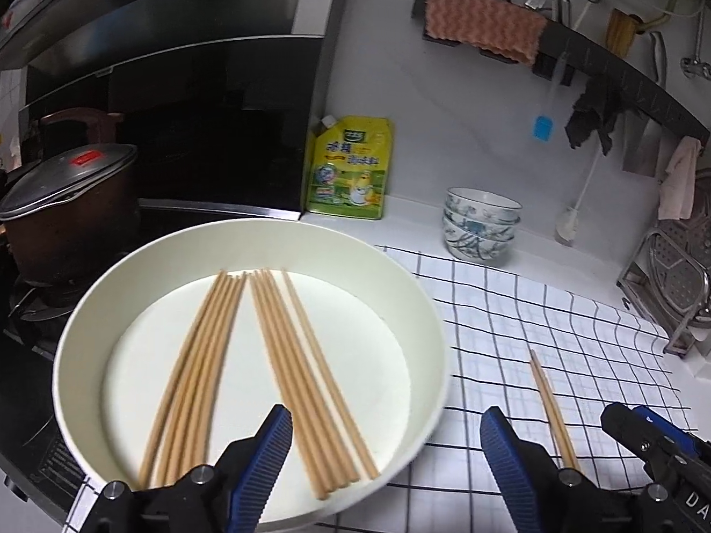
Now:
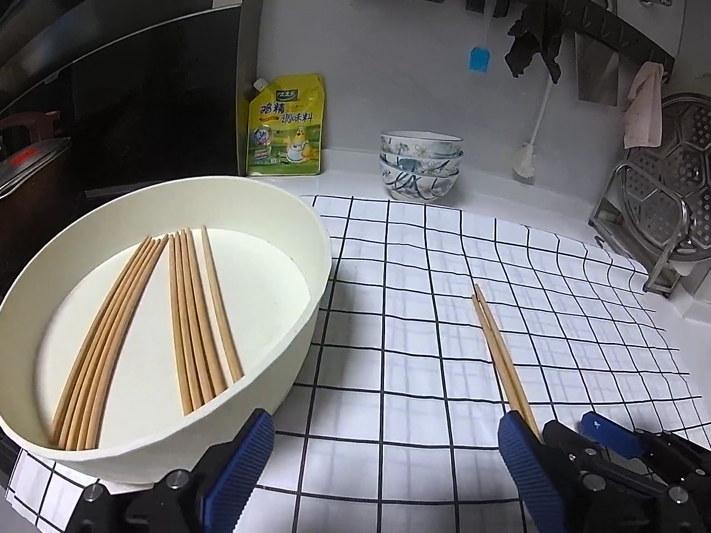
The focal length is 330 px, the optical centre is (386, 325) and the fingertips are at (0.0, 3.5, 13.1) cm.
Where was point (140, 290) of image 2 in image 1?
[228, 327]
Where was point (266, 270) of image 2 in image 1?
[358, 326]
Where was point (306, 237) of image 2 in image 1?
[403, 300]
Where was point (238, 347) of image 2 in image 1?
[348, 403]
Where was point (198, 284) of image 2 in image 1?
[292, 332]
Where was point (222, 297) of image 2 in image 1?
[321, 349]
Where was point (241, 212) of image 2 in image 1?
[327, 261]
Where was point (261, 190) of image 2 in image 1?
[354, 246]
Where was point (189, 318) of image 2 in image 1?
[291, 367]
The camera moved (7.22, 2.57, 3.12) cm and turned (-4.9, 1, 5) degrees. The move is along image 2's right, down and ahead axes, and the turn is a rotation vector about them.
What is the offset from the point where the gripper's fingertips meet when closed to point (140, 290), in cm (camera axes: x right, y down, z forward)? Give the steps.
Same point in image 1: (228, 327)
Lens distortion: too large to triangulate
Estimated depth ≈ 22.5 cm
Right of the camera ≈ -21.3 cm
Down from the camera ≈ -3.1 cm
From the fingertips = (right, down, depth) − fingertips = (-21.3, -3.1, 22.5) − (0.0, 3.5, 13.1) = (-21.3, -6.6, 9.4) cm
Between the fingers? no
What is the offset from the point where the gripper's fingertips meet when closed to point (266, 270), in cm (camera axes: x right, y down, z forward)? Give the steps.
Same point in image 1: (358, 326)
Lens distortion: too large to triangulate
Estimated depth ≈ 27.0 cm
Right of the camera ≈ -10.5 cm
Down from the camera ≈ -4.8 cm
From the fingertips = (right, down, depth) − fingertips = (-10.5, -4.8, 27.0) − (0.0, 3.5, 13.1) = (-10.5, -8.3, 13.9) cm
Between the fingers? no
